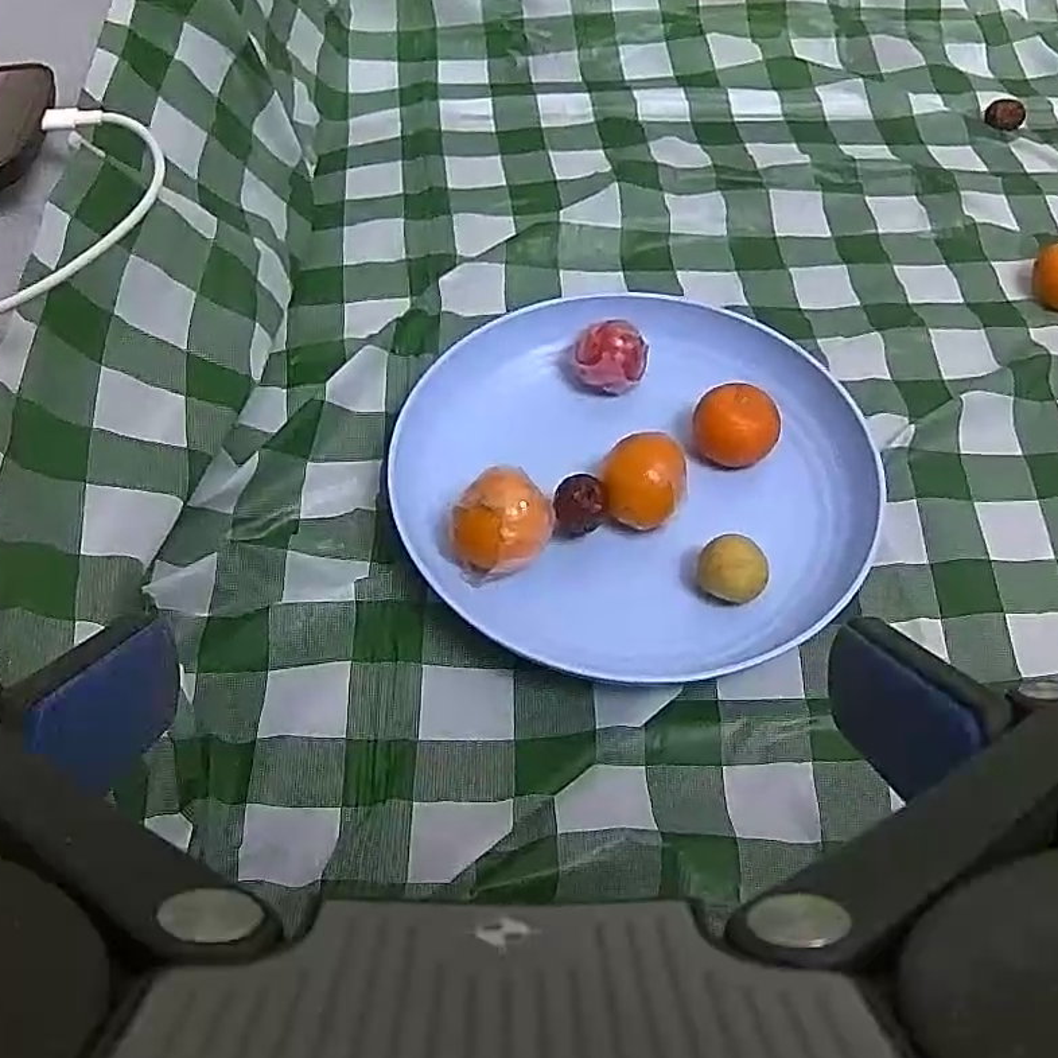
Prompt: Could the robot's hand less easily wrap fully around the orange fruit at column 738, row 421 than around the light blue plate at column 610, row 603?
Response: no

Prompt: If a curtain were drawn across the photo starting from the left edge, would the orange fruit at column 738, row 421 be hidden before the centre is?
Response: no

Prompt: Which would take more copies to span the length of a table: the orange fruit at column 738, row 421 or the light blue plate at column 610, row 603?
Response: the orange fruit

